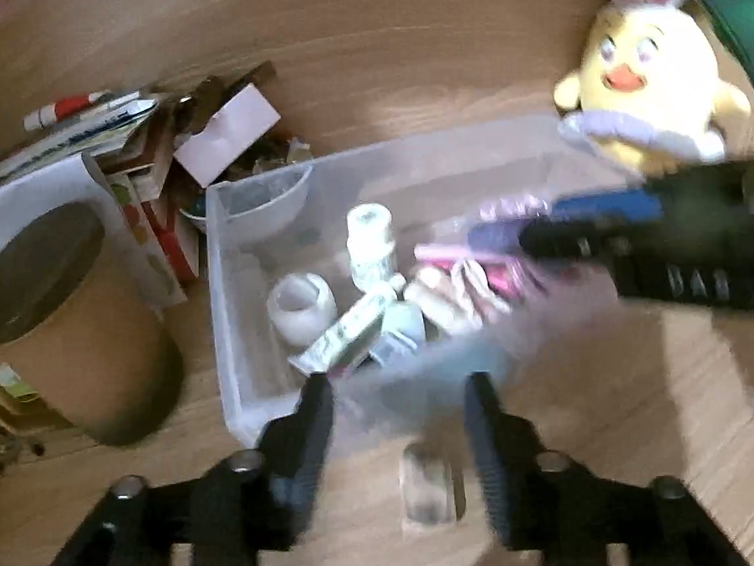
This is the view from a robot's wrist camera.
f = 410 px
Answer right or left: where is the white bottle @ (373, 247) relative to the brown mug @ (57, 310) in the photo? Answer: right
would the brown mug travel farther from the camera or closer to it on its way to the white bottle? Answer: farther
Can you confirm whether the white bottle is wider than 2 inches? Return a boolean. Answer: false
